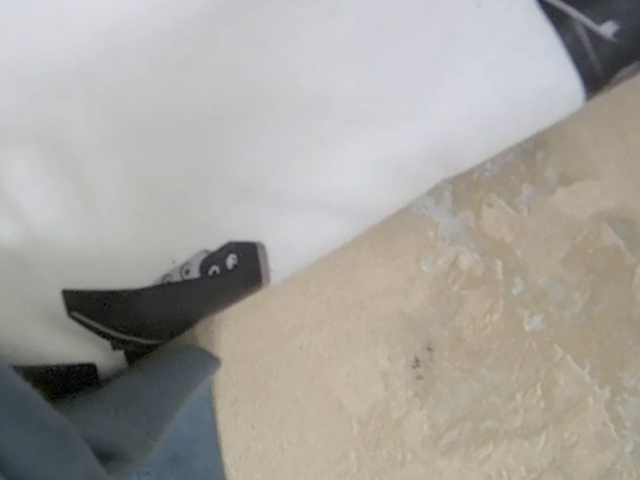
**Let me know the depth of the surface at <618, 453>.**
20.1 centimeters from the camera.

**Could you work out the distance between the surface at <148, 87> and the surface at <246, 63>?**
Estimated: 2.4 centimeters.

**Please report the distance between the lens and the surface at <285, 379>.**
It's about 18.4 centimeters away.

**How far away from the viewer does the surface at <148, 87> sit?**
The surface at <148, 87> sits about 13.8 centimeters away.

